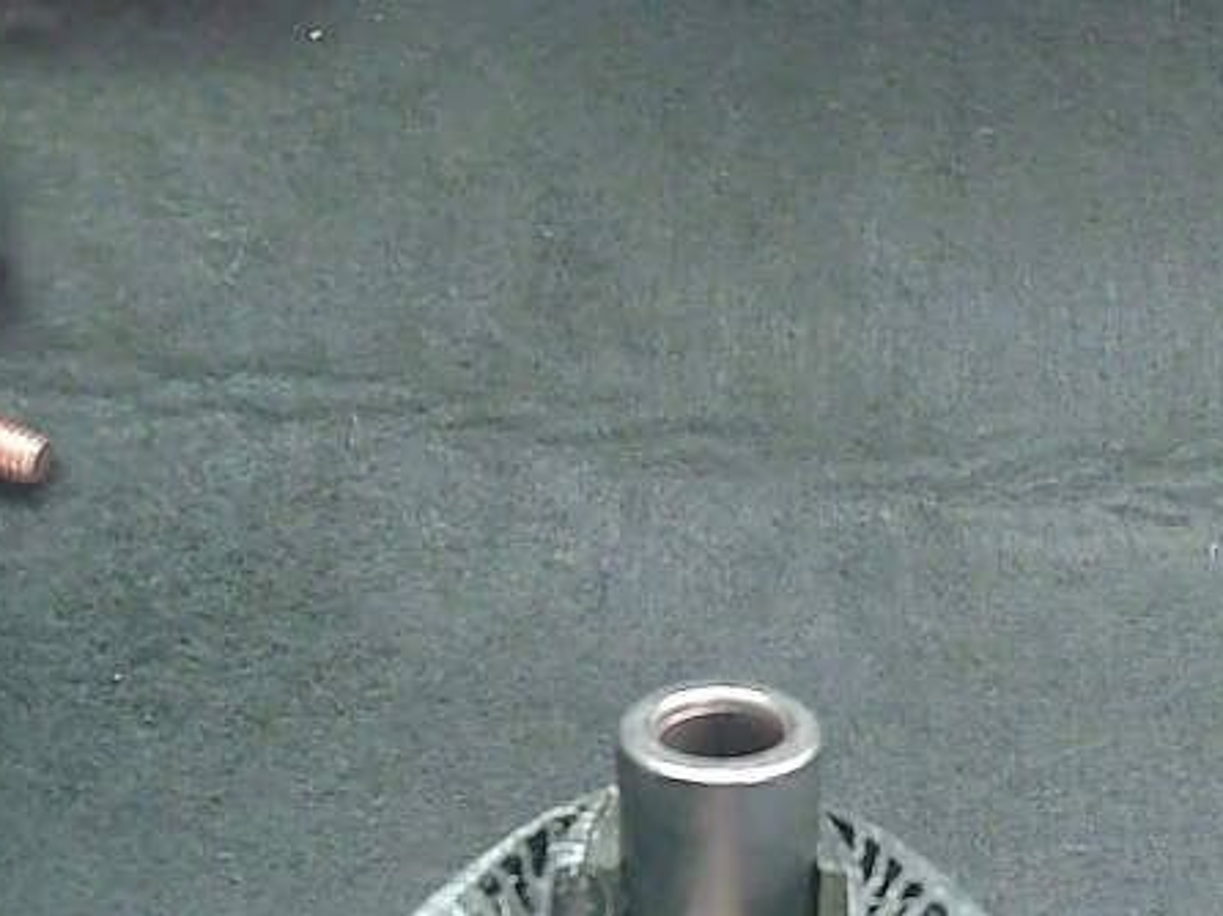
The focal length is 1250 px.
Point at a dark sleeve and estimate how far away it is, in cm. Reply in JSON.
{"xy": [717, 906], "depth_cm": 11.6}
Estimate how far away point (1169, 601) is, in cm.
26.9
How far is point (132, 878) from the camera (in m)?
0.211
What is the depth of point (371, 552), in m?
0.234
